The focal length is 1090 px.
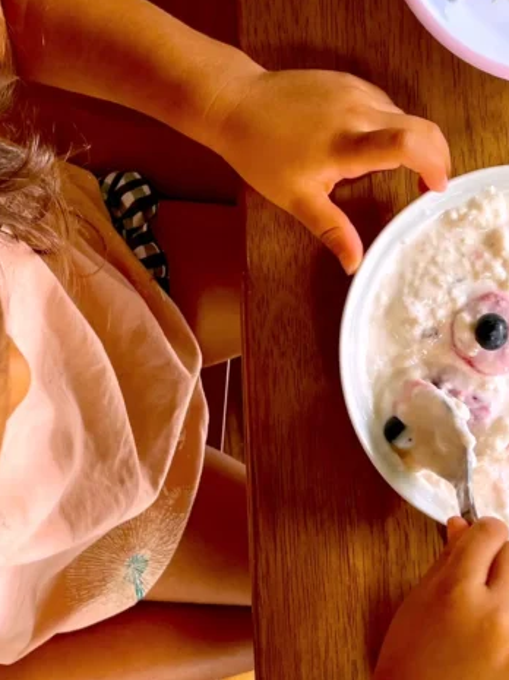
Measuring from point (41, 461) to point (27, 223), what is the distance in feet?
0.53

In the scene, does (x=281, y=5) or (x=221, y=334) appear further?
(x=221, y=334)

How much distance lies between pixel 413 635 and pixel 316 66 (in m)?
0.32

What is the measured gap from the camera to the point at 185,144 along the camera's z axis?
0.87 metres

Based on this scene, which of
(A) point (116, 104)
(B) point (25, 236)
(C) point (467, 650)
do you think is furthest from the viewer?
(A) point (116, 104)

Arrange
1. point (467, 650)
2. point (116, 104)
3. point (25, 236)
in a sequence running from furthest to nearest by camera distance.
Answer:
1. point (116, 104)
2. point (25, 236)
3. point (467, 650)

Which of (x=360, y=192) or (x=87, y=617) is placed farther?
(x=87, y=617)

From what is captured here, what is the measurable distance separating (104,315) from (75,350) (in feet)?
0.18

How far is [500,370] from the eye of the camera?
589mm

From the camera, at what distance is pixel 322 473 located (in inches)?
23.4

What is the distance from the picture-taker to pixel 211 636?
890 millimetres

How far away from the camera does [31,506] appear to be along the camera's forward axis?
71cm

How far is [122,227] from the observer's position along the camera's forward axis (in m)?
0.86

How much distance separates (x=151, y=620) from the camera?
89 cm

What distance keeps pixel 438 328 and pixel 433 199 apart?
70 millimetres

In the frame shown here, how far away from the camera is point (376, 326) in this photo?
0.59 metres

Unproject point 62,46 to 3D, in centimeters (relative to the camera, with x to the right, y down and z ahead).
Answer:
(-13, -19, 73)

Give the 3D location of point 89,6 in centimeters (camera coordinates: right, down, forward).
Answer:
(-11, -22, 72)

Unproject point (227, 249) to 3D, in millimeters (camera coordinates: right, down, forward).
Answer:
(-22, -73, 884)

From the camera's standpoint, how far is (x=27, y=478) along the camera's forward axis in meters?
0.71

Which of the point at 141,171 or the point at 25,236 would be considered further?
the point at 141,171

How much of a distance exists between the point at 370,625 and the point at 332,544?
49 millimetres

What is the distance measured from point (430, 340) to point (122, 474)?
0.89 ft
